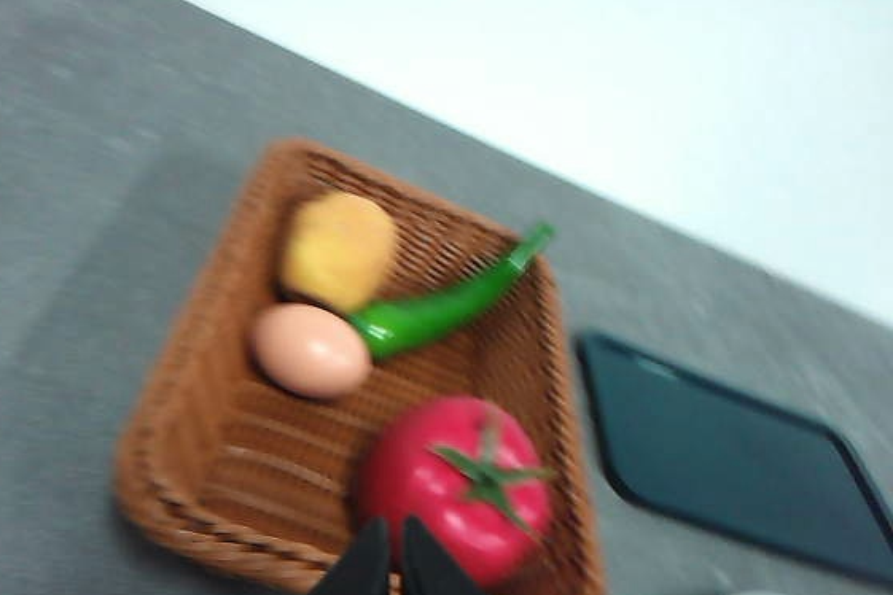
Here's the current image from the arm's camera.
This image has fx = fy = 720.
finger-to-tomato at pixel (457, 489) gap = 0.164 m.
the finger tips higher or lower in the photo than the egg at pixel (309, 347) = Lower.
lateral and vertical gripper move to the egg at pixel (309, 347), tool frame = Left by 0.042 m, down by 0.041 m.
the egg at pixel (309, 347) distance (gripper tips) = 0.227 m.
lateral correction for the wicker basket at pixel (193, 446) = Left.
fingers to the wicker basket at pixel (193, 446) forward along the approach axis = 0.162 m.
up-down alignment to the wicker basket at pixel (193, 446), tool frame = Down by 0.065 m.
